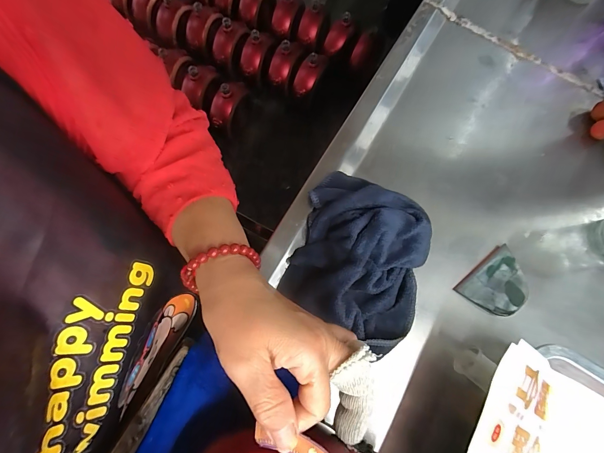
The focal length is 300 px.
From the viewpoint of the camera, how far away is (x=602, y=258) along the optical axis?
37.5 centimetres

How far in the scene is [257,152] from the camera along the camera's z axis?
825 mm

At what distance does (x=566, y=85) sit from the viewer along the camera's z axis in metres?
0.431

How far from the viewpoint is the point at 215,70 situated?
770 mm

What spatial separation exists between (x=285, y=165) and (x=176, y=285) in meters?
0.580

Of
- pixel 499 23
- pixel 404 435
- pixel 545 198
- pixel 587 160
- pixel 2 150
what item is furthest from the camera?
pixel 499 23

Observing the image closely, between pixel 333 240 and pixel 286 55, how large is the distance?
2.073 feet

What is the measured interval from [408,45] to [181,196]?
0.378 meters

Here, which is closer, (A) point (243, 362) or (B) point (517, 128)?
(A) point (243, 362)

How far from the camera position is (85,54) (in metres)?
0.186

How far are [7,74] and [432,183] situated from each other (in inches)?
21.95

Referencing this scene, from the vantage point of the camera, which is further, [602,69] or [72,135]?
[602,69]

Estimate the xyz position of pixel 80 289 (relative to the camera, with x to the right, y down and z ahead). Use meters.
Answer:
(-0.144, 0.041, 0.194)

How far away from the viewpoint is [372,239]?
29.6 centimetres

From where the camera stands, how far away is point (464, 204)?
0.537m

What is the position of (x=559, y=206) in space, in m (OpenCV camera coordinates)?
(0.395, -0.031, 0.458)

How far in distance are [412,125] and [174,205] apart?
0.423 m

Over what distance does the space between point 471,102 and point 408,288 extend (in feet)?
1.085

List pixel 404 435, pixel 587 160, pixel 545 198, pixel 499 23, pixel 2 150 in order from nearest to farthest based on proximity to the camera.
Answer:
pixel 2 150, pixel 404 435, pixel 587 160, pixel 545 198, pixel 499 23

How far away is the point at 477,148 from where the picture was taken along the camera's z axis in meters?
0.495

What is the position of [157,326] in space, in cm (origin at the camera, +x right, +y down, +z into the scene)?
(-13.4, 9.3, 27.8)

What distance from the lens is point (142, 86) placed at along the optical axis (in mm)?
238

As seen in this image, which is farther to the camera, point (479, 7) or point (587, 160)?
point (479, 7)
